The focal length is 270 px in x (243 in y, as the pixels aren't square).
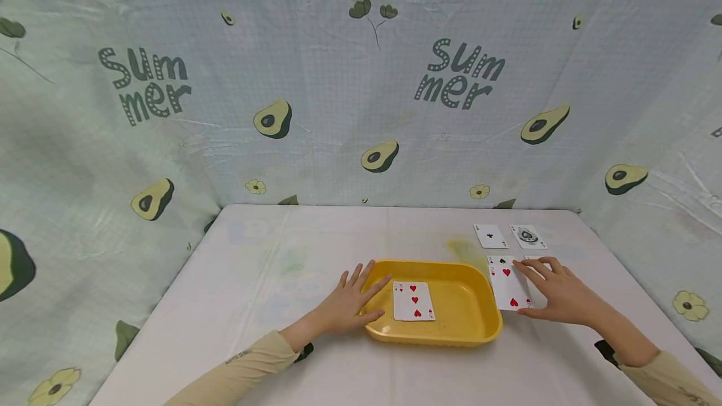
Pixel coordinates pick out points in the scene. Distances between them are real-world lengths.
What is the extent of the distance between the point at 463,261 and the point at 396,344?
0.847 ft

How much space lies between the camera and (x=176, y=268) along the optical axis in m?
0.584

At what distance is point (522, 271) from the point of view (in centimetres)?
47.9

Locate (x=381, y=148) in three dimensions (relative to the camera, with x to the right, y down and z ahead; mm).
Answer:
(42, -150, 659)

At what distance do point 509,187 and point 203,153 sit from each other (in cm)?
77.6

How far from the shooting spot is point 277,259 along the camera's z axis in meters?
0.621

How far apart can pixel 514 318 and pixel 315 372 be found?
1.246ft

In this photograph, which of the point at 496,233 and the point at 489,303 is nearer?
the point at 489,303

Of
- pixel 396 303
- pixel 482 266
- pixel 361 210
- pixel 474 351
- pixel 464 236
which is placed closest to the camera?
pixel 474 351

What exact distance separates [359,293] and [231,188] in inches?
19.25

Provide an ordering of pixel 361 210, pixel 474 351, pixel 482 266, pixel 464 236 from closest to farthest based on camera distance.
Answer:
pixel 474 351 < pixel 482 266 < pixel 464 236 < pixel 361 210

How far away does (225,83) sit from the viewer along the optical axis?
55.0 centimetres

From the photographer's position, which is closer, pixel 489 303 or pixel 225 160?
pixel 489 303

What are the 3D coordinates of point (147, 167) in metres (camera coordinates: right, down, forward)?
(-0.382, -0.071, 0.476)

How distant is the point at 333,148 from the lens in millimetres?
650

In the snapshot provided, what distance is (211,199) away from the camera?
0.708 m

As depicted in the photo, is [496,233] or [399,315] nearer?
[399,315]

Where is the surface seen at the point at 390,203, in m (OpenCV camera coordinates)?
(0.075, -0.001, 0.770)

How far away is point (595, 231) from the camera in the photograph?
690 mm

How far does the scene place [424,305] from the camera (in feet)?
1.750

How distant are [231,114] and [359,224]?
416mm

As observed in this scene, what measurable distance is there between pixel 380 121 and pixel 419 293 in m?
0.418

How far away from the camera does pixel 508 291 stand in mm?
488
